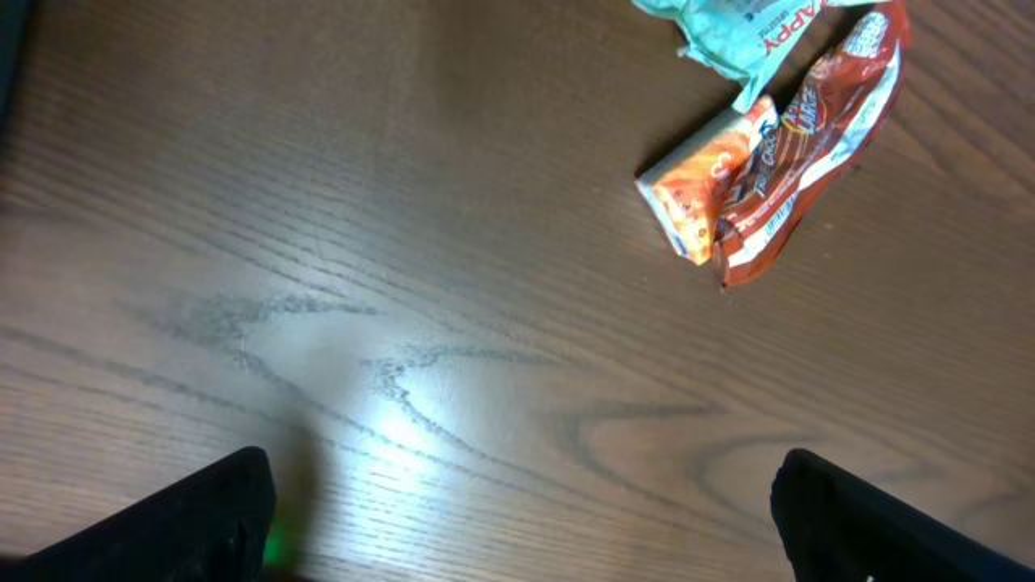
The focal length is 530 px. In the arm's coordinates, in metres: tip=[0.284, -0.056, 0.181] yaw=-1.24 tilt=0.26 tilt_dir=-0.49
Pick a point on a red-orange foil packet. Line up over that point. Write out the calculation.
Red-orange foil packet: pixel (835, 113)
Spot straight below the gripper: (451, 254)
Offset right in the picture ~ 0.182 m
Offset up in the picture ~ 0.073 m
Picture right, in the arm's axes = (cos(yaw), sin(yaw)) = (cos(-1.24), sin(-1.24)) = (0.325, -0.946)
Picture up, in the arm's axes = (-sin(yaw), cos(yaw)) = (0.946, 0.325)
Move = offset right * picture right + offset up * picture up = 0.182 * (0.325, -0.946) + 0.073 * (0.946, 0.325) = (0.128, -0.148) m
New position = tip + move = (0.284, -0.056) + (0.128, -0.148) = (0.412, -0.204) m
Length of the move = sqrt(0.128**2 + (-0.148)**2) = 0.196 m
Lined up already (within 0.02 m)? 0.196 >= 0.02, so no
